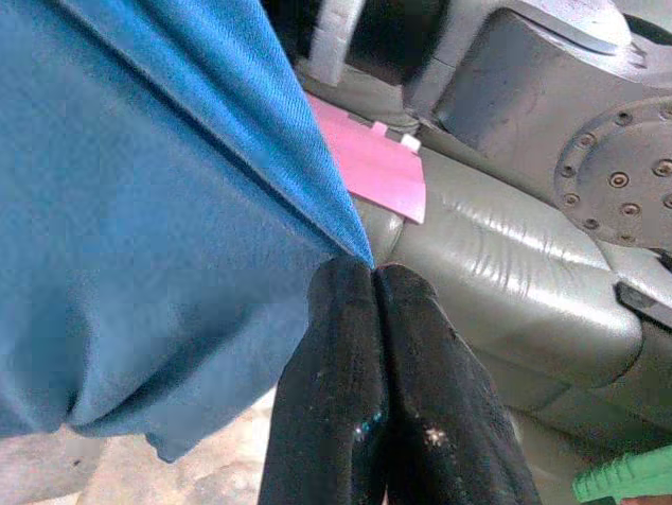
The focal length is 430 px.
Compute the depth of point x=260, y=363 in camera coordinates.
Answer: 13.4 centimeters
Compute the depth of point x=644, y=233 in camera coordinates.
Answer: 15.4 centimeters
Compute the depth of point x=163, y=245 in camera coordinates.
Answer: 10.8 centimeters
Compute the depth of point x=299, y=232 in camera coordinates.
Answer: 10.1 centimeters
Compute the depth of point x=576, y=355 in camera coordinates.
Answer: 84.3 centimeters
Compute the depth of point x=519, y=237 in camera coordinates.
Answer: 88.4 centimeters
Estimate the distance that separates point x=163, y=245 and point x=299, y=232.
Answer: 3.6 centimeters
